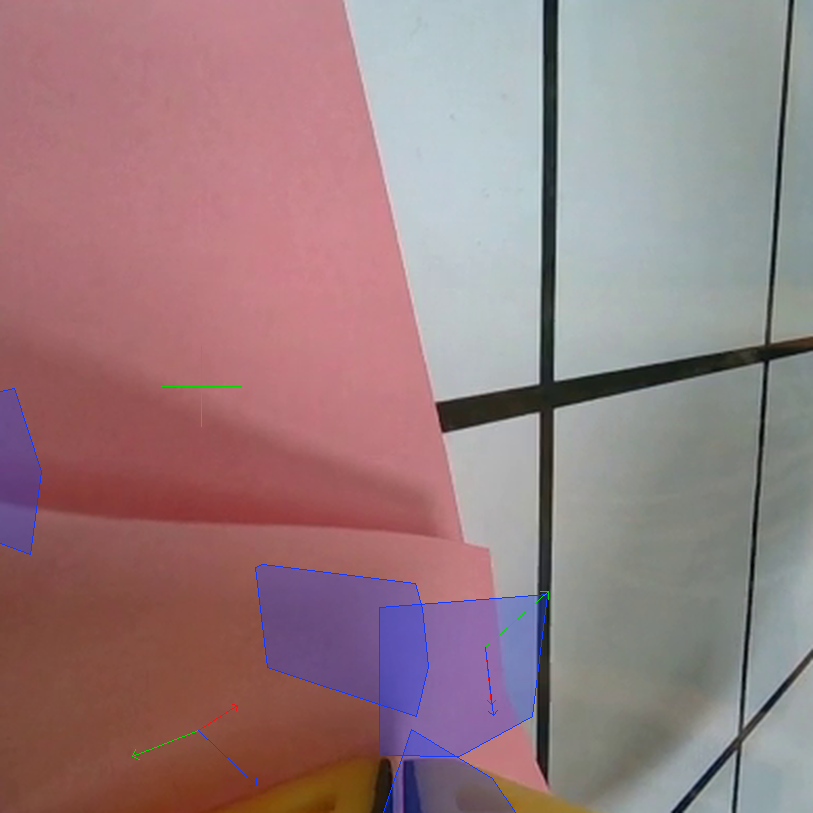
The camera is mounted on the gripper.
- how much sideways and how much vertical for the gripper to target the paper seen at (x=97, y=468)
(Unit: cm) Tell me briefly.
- Just 2.5cm left and 4.4cm up.
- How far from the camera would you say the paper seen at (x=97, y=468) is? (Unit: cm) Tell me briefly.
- Maybe 6.8cm.
